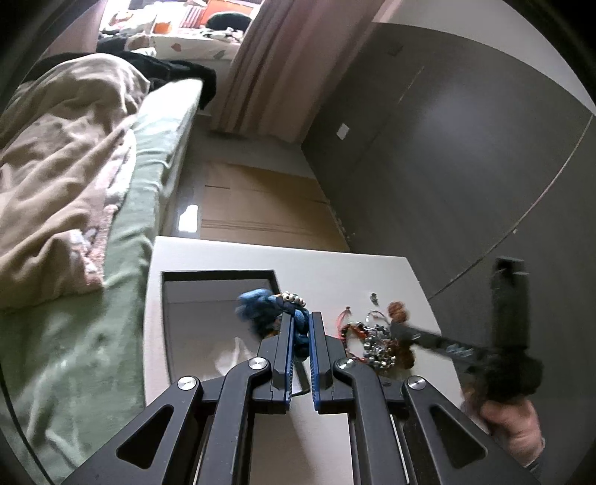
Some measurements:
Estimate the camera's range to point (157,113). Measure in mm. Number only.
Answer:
427
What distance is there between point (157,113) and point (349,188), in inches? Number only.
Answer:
37.2
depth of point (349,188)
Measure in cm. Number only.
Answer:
112.7
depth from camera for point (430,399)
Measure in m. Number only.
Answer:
0.055
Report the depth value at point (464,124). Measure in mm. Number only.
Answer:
552
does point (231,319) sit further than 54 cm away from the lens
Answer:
no
